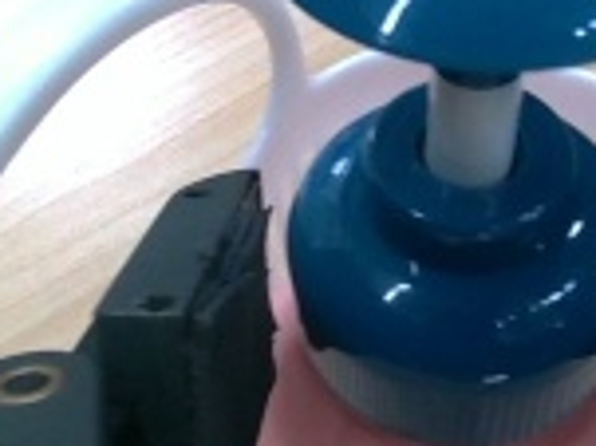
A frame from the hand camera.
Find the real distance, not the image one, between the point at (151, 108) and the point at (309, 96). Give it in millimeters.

Approx. 151 mm

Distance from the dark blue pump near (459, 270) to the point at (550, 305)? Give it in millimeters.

Approx. 9 mm

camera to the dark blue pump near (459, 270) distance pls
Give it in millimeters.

Approx. 76 mm

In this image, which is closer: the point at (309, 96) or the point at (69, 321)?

The point at (309, 96)

